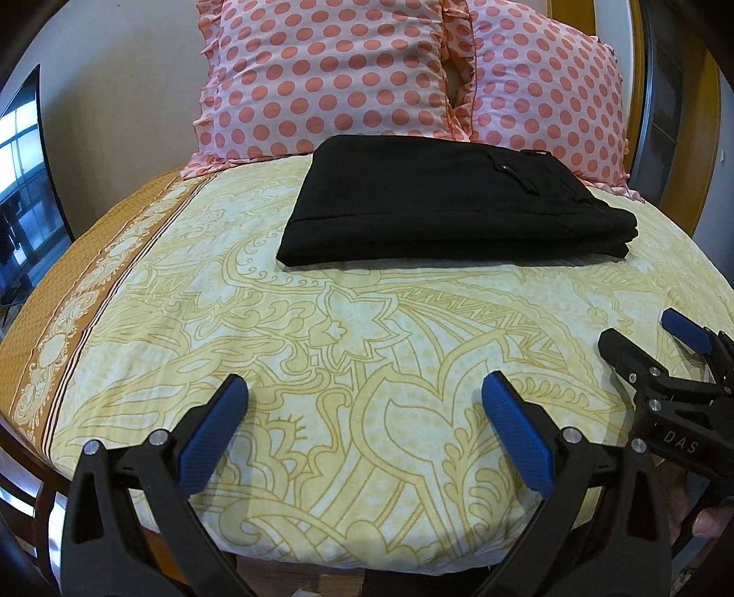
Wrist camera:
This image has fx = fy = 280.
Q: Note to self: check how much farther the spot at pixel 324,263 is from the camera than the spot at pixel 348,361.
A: About 5.4 cm.
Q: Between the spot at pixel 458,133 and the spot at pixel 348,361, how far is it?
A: Approximately 43.3 cm.
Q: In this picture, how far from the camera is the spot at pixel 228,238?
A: It's about 20.9 cm away.
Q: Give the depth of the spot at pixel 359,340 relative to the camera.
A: The spot at pixel 359,340 sits about 13.3 cm away.
